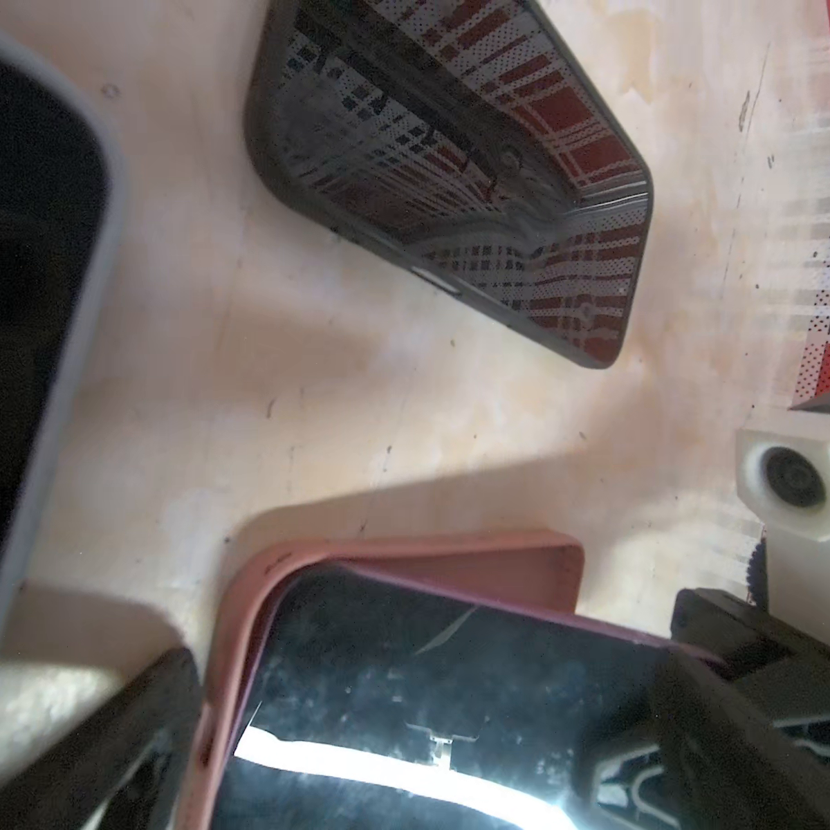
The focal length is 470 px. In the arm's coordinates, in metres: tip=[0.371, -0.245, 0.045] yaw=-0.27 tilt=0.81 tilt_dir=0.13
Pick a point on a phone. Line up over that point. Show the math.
Phone: at (434, 131)
Going straight down, the gripper lands at: (364, 639)
Gap right in the image ≈ 0.025 m
Gap up in the image ≈ 0.107 m
Image right, in the arm's axes = (cos(yaw), sin(yaw)) = (cos(-0.27), sin(-0.27)) = (0.964, -0.267)
Image up, in the arm's axes = (-sin(yaw), cos(yaw)) = (0.267, 0.964)
Move = gap right · image right + gap up · image up = 0.025 · (0.964, -0.267) + 0.107 · (0.267, 0.964) = (0.053, 0.096) m
Goal = tip + move = (0.371, -0.245) + (0.053, 0.096) = (0.424, -0.149) m
Length of the move = √(0.053² + 0.096²) = 0.110 m
Lined up before the move (within 0.02 m)? 0.110 ≥ 0.02, so no
